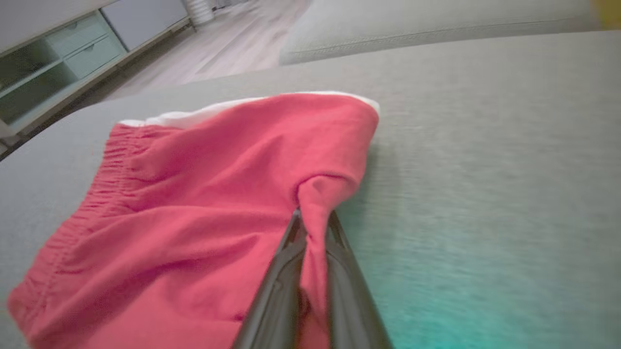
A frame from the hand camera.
Let me know the depth of the point at (159, 131). Report lengths in millimetres. Digits only. Answer: 136
Let me know the depth of the low cabinet seen at (58, 53). Report lengths in millimetres. Digits only. Answer: 1409
Let me know the depth of the point at (382, 297). Report lengths in millimetres. Digits only. Answer: 96
Let me know the depth of the point at (324, 280). Report lengths in millimetres. Digits only. Answer: 71
Let me know the depth of the point at (508, 142). Report lengths in millimetres. Digits only. Answer: 129
Let me know the depth of the point at (286, 73). Report lengths in millimetres. Digits only. Answer: 270
